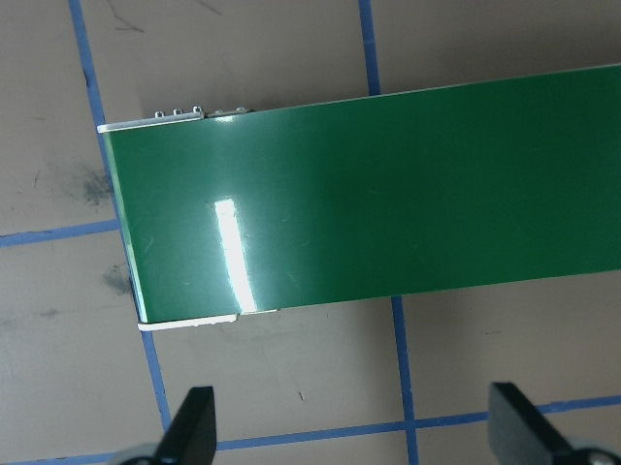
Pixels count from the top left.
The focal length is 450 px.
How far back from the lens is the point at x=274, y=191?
0.335 metres

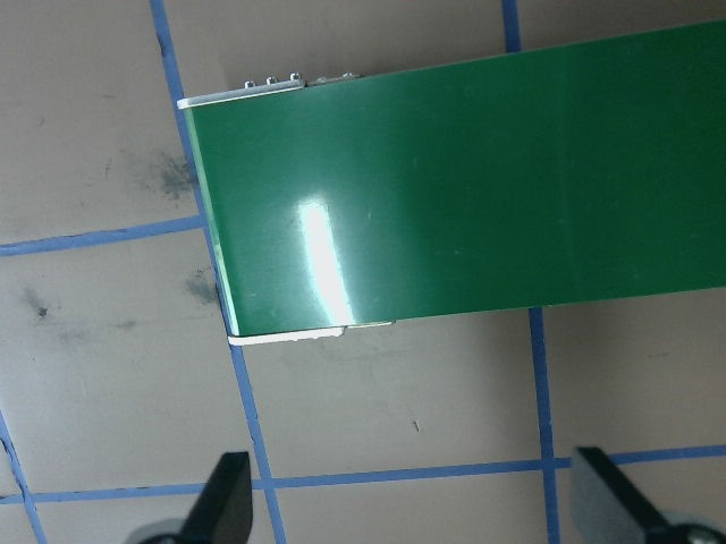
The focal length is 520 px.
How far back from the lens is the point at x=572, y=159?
0.304 metres

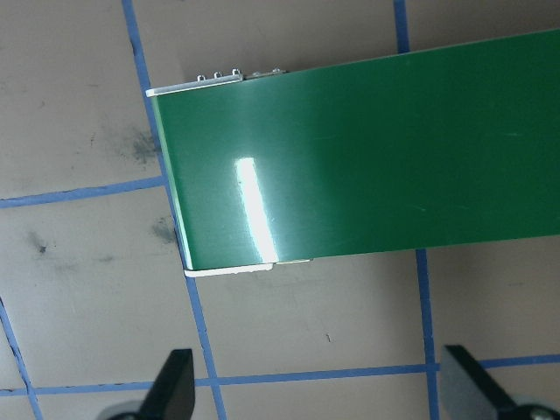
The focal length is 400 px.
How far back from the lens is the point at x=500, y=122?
0.298 metres

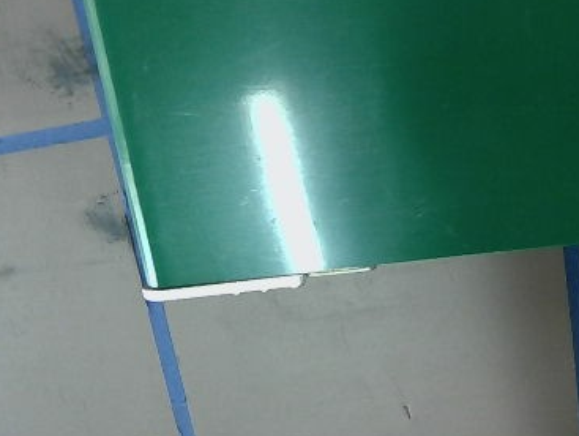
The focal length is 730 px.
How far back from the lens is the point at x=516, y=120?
0.306 metres

